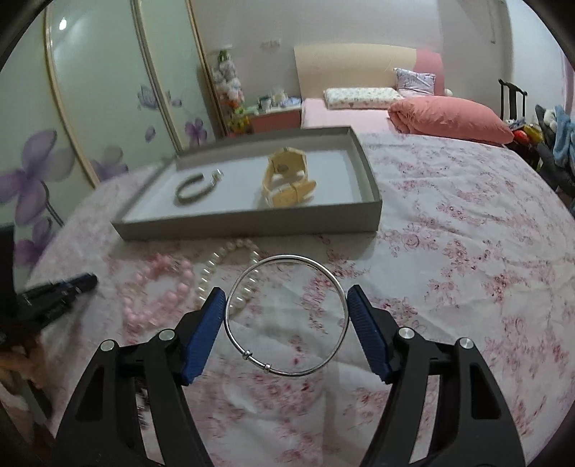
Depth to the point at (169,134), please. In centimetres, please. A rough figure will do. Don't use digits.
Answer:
One hundred thirty-six centimetres.
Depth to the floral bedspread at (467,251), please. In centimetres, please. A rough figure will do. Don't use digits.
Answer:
Sixteen centimetres.
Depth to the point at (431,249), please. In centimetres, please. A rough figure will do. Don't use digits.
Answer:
Seventeen centimetres.
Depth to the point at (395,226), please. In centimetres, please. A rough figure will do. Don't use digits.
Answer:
Twenty centimetres.
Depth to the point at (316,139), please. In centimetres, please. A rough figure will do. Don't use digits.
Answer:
Thirty-three centimetres.
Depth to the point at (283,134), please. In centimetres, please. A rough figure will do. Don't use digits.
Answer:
Thirty-four centimetres.
